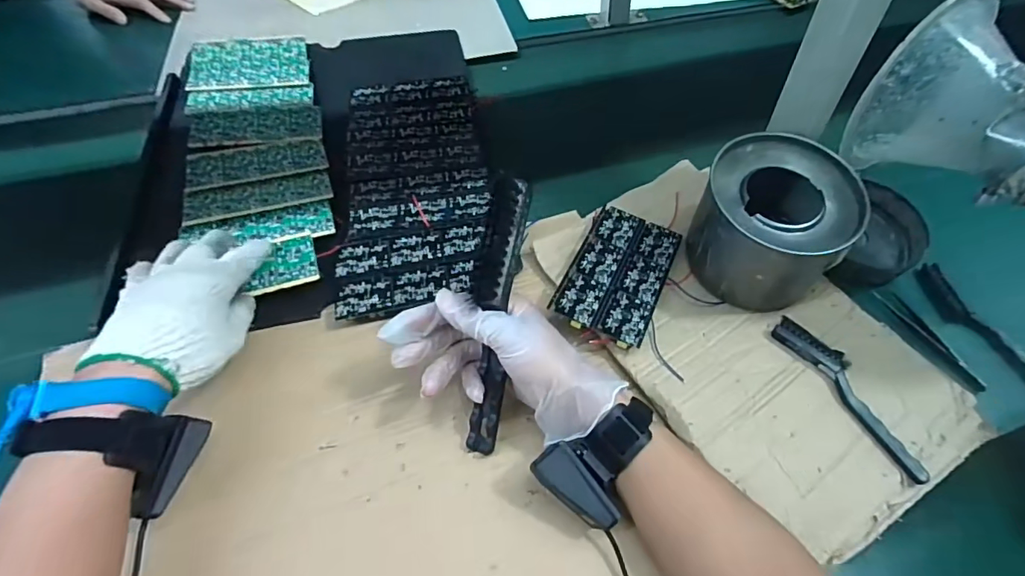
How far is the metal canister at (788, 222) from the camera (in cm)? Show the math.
Edge pixels: (691, 222), (868, 222)
Real span across the view ≈ 17.2 cm
Apparent span = 868 - 691 = 177 px
Focal length ≈ 500 px
Distance = focal length * real span / apparent span = 500 * 17.2 / 177 = 48.6 cm
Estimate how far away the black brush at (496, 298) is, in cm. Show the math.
Edge pixels: (509, 176), (474, 452)
Real span across the view ≈ 21.5 cm
Apparent span = sqrt((509 - 474)^2 + (452 - 176)^2) = 278 px
Distance = focal length * real span / apparent span = 500 * 21.5 / 278 = 38.7 cm
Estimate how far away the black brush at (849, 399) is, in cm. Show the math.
Edge pixels: (779, 319), (930, 475)
Real span across the view ≈ 19.5 cm
Apparent span = sqrt((930 - 779)^2 + (475 - 319)^2) = 217 px
Distance = focal length * real span / apparent span = 500 * 19.5 / 217 = 44.9 cm
